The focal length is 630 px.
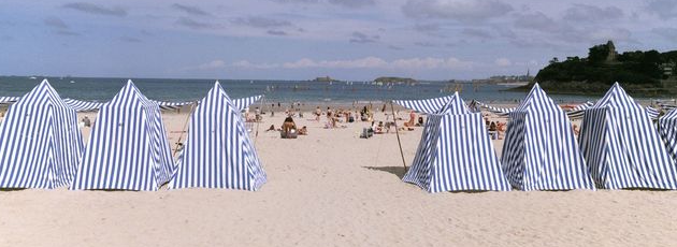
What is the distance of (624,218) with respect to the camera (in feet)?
32.3

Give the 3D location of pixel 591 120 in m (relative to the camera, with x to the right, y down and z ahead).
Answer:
(5.11, -0.05, 12.69)

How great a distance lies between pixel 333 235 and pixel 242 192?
10.8ft

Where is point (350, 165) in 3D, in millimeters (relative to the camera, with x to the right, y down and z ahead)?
(308, 1061, 15639)

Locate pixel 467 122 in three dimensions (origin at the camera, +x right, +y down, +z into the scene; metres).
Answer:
(2.45, -0.01, 11.84)

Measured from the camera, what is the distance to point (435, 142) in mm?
11947

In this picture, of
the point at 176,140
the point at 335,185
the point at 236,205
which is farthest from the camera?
the point at 176,140

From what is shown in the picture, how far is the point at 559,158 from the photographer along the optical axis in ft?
39.5

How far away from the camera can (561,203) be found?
35.8 ft

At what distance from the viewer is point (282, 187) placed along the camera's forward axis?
40.6ft

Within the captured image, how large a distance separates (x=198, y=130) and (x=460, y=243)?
5.60 meters

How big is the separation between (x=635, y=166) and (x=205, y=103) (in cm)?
836

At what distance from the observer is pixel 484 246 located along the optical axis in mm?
8208

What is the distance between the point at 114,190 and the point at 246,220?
332cm

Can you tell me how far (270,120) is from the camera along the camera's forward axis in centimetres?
3121

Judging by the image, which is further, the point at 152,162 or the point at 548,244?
the point at 152,162

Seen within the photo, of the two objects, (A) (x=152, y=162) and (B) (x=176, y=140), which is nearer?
(A) (x=152, y=162)

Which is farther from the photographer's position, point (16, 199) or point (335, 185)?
point (335, 185)

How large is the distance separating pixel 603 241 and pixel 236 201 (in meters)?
5.79

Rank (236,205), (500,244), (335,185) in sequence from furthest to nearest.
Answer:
1. (335,185)
2. (236,205)
3. (500,244)

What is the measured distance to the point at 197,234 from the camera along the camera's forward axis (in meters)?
8.60

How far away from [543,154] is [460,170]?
5.44 ft

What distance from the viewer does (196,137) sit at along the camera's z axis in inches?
460
